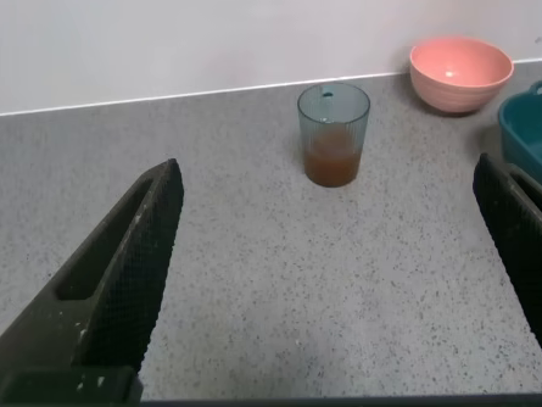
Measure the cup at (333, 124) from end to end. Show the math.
Physical span ≈ 13.0 cm
Opposite edges: (333, 83), (333, 187)
Span in pixels = 187 - 83 = 104 px
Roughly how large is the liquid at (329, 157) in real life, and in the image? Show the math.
Physical span ≈ 6.9 cm
Opposite edges: (303, 157), (359, 157)
Span in pixels = 359 - 303 = 56 px
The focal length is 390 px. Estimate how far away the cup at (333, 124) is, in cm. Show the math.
Depth = focal length × physical span / span in pixels = 390 × 13.0 / 104 = 48.8 cm
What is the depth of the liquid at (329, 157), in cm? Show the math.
Depth = focal length × physical span / span in pixels = 390 × 6.9 / 56 = 48.1 cm
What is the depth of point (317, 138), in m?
0.45
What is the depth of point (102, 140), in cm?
59.8
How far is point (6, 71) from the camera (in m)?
0.62
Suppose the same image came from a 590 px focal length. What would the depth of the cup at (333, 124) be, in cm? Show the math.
Depth = focal length × physical span / span in pixels = 590 × 13.0 / 104 = 73.8 cm
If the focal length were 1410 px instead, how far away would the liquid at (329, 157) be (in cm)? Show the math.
Depth = focal length × physical span / span in pixels = 1410 × 6.9 / 56 = 173.7 cm
